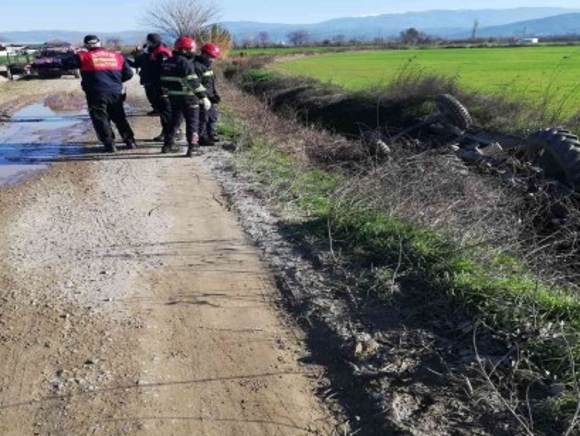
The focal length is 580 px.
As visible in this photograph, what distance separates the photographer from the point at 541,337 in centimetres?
350

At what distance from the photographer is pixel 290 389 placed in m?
3.29

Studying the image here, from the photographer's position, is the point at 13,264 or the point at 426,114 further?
the point at 426,114

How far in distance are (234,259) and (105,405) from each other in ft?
7.45

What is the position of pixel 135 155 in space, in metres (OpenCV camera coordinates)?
(-2.63, -1.06, 9.73)

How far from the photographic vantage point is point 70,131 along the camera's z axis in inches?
487

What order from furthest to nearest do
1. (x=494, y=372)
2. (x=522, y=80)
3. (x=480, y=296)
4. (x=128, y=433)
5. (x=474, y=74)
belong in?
1. (x=474, y=74)
2. (x=522, y=80)
3. (x=480, y=296)
4. (x=494, y=372)
5. (x=128, y=433)

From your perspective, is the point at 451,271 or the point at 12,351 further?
the point at 451,271

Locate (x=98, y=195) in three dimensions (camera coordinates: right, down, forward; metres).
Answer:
(-2.39, -0.28, 7.12)

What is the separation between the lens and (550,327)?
357 centimetres

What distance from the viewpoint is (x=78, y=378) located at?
3.26 m

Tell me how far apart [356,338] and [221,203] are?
11.3ft

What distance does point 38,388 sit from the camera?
3139mm

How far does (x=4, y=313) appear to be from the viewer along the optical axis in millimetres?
4011

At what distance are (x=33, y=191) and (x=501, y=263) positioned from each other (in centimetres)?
563

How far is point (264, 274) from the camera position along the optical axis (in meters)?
4.84

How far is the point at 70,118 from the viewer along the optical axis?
14444 mm

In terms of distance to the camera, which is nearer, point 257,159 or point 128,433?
point 128,433

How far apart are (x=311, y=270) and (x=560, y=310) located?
1.88m

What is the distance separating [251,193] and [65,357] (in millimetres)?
4103

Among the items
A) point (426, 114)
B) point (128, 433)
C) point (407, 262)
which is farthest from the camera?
point (426, 114)

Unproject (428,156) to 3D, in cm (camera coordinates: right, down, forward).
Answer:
(180, -80, 783)

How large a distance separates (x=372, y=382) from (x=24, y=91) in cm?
2231
